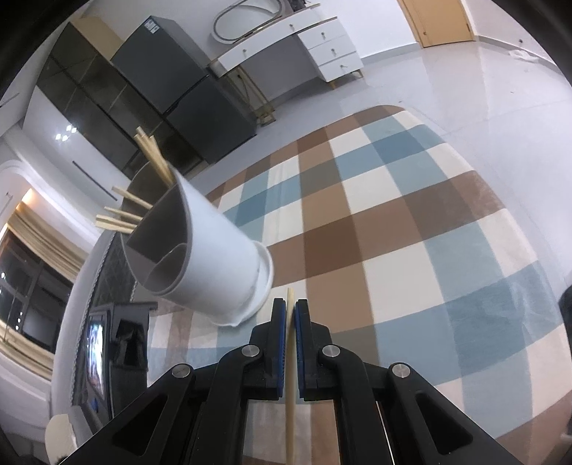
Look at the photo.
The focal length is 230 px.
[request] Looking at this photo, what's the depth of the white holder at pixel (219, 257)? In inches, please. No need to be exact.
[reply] I'd say 8 inches.
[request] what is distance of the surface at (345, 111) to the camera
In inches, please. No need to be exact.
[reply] Looks like 46 inches.
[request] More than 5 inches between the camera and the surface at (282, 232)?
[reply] Yes
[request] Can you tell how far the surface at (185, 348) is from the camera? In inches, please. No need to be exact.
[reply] 10 inches.
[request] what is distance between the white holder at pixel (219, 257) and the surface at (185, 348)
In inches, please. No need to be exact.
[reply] About 7 inches, straight-line.
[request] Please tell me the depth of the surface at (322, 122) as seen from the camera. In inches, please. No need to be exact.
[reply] 48 inches or so.
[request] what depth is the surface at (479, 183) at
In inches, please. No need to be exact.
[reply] About 7 inches.
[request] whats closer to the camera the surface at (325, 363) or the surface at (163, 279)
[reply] The surface at (325, 363) is closest.
